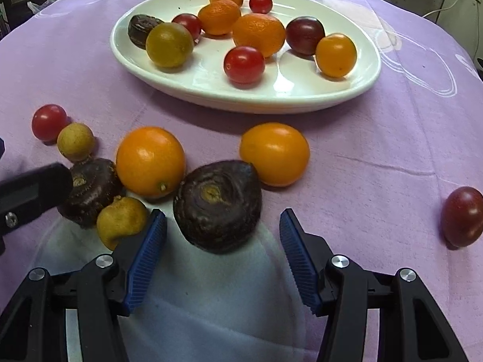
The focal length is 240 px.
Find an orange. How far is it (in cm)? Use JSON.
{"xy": [278, 151], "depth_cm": 12.1}
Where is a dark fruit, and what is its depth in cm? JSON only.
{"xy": [218, 197], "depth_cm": 11.0}
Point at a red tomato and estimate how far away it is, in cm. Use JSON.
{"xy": [245, 63], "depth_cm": 16.2}
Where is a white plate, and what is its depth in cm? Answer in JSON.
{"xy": [293, 85], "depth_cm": 18.6}
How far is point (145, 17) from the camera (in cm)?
19.6
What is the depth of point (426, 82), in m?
0.211
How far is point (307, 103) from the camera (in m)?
0.131
